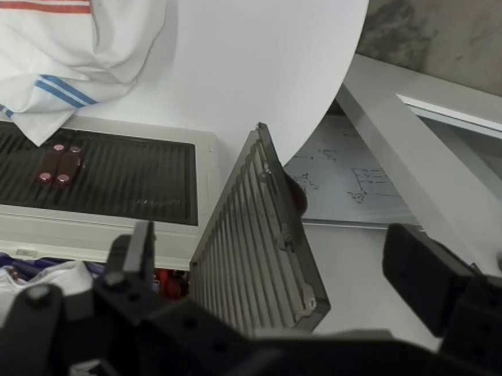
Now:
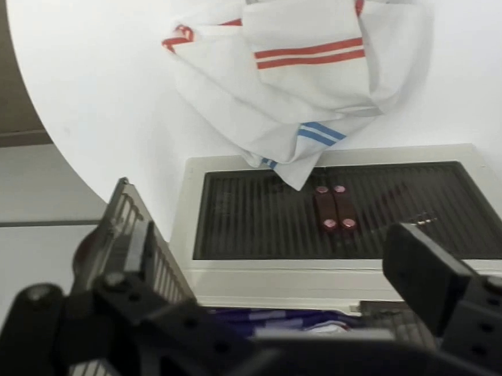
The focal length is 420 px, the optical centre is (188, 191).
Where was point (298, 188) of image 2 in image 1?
[38, 144]
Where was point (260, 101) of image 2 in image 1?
[1, 43]
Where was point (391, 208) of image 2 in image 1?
[115, 172]
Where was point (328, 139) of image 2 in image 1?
[72, 99]
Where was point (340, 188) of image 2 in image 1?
[77, 149]
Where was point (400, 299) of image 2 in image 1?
[68, 246]
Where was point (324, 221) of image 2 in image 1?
[41, 174]
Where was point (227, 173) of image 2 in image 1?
out of view
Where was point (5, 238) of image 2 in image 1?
out of view
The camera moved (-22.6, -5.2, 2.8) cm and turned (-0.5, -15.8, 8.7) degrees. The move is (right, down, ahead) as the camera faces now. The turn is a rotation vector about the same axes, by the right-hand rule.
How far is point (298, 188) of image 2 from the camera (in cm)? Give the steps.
Match in image 1: (38, 144)
Lens distortion: small
Corrected for the turn = (38, 144) rotated by (0.5, 15.8, -8.7) degrees = (154, 157)
Parallax in x = 154 - 298 = -144 px
Pixels from centre = 154 - 188 = -34 px
Depth = (focal length * move right - pixels from centre * move ahead) / parallax = (420 * (-22.6) - (-34) * 2.8) / (-144) = (-9492 - (-95.2)) / (-144) = -9396.8 / (-144) = 65.3 cm
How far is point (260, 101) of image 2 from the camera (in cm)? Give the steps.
Match in image 1: (1, 43)
Lens distortion: small
Corrected for the turn = (1, 43) rotated by (0.5, 15.8, -8.7) degrees = (109, 71)
Parallax in x = 109 - 260 = -151 px
Pixels from centre = 109 - 188 = -79 px
Depth = (focal length * move right - pixels from centre * move ahead) / parallax = (420 * (-22.6) - (-79) * 2.8) / (-151) = (-9492 - (-221.2)) / (-151) = -9270.8 / (-151) = 61.4 cm
